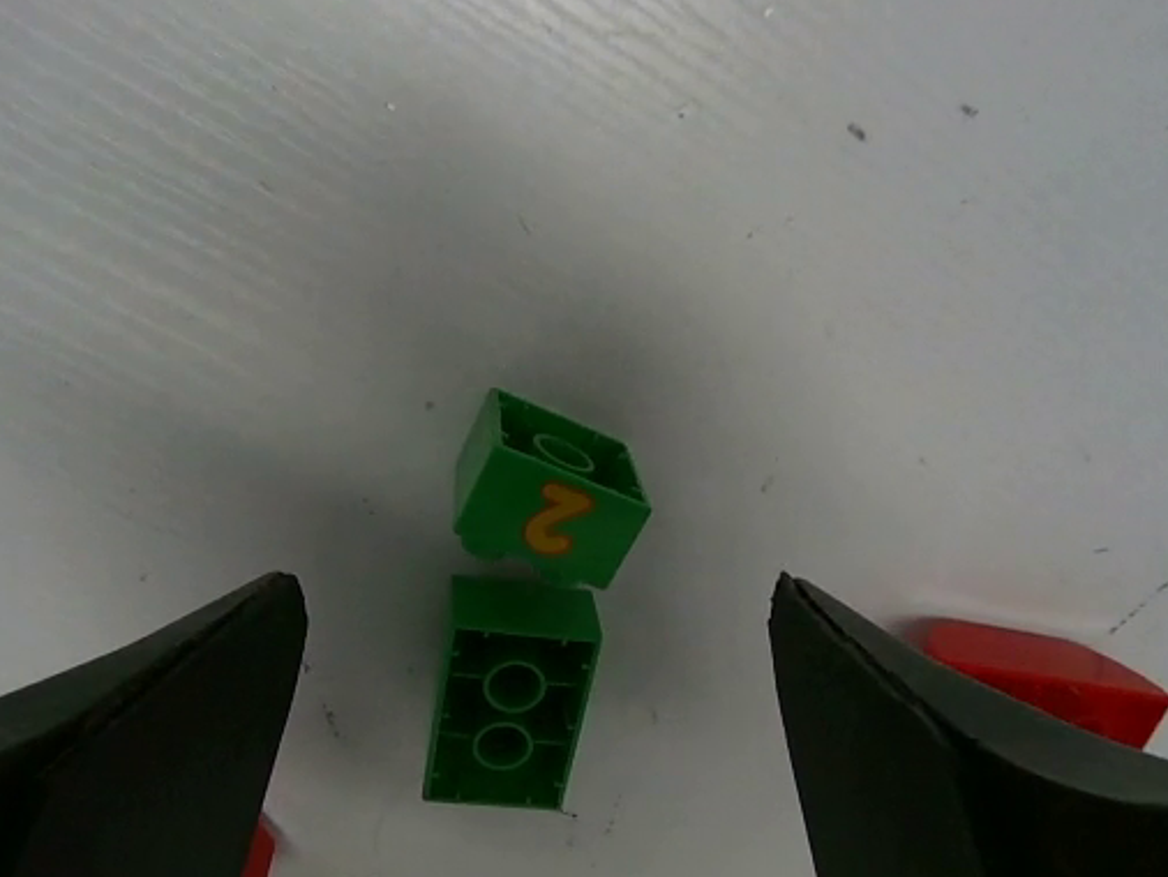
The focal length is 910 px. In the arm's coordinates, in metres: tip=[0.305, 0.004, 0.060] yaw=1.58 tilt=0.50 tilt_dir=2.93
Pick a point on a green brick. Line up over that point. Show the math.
Green brick: pixel (522, 640)
Spot straight below the gripper: (527, 545)
Gap right in the picture ≈ 0.000 m
Gap up in the picture ≈ -0.031 m
Picture right, in the arm's axes = (cos(yaw), sin(yaw)) = (cos(1.58), sin(1.58)) = (-0.009, 1.000)
Picture up, in the arm's axes = (-sin(yaw), cos(yaw)) = (-1.000, -0.009)
Move = gap right · picture right + gap up · picture up = 0.000 · (-0.009, 1.000) + (-0.031) · (-1.000, -0.009) = (0.031, 0.000) m
New position = tip + move = (0.305, 0.004) + (0.031, 0.000) = (0.336, 0.004) m
Length of the move = √(0.031² + 0.000²) = 0.031 m
Lined up already (within 0.02 m)? 0.031 ≥ 0.02, so no
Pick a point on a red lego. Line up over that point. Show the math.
Red lego: pixel (1062, 677)
Spot straight below the gripper: (527, 545)
Gap right in the picture ≈ 0.124 m
Gap up in the picture ≈ -0.045 m
Picture right, in the arm's axes = (cos(yaw), sin(yaw)) = (cos(1.58), sin(1.58)) = (-0.009, 1.000)
Picture up, in the arm's axes = (-sin(yaw), cos(yaw)) = (-1.000, -0.009)
Move = gap right · picture right + gap up · picture up = 0.124 · (-0.009, 1.000) + (-0.045) · (-1.000, -0.009) = (0.044, 0.124) m
New position = tip + move = (0.305, 0.004) + (0.044, 0.124) = (0.349, 0.128) m
Length of the move = √(0.044² + 0.124²) = 0.132 m
Lined up already (within 0.02 m)? 0.132 ≥ 0.02, so no
